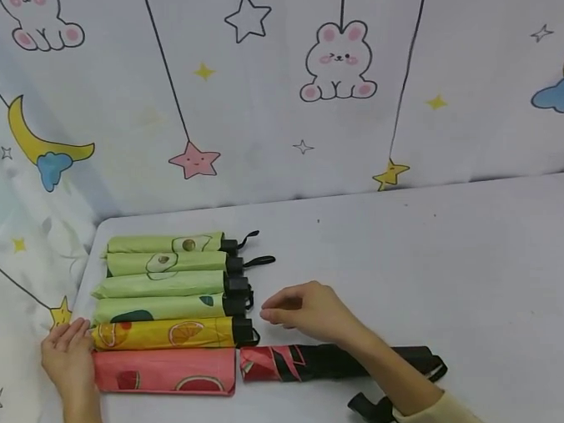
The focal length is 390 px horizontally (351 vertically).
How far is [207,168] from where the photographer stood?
30.53 inches

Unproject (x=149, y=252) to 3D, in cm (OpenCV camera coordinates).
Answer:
(-25.6, 8.8, 72.8)

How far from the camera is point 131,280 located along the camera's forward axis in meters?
0.670

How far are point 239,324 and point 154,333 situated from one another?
0.138 m

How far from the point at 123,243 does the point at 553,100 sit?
807 millimetres

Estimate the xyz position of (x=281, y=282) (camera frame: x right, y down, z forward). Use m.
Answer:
(-0.004, 0.142, 0.717)

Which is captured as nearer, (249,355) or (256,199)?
(249,355)

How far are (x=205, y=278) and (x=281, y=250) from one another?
0.165 meters

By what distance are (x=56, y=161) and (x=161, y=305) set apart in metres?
0.377

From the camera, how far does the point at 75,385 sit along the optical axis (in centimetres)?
47.6

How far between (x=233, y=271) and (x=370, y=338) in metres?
0.281

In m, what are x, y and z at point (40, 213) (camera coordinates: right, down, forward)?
(-0.424, 0.003, 0.630)

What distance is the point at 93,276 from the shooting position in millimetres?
728

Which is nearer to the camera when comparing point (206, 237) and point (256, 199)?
point (206, 237)

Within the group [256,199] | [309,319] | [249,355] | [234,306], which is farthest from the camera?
[256,199]

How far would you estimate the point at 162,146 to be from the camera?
716 mm

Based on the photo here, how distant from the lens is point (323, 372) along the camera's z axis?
1.920 feet

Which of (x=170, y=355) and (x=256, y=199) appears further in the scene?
(x=256, y=199)

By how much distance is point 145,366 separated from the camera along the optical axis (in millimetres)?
581

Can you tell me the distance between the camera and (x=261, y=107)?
2.202ft

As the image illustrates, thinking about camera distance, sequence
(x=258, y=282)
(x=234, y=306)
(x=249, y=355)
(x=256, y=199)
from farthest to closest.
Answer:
(x=256, y=199)
(x=258, y=282)
(x=234, y=306)
(x=249, y=355)

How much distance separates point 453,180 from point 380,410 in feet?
1.776

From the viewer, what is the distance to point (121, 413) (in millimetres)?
562
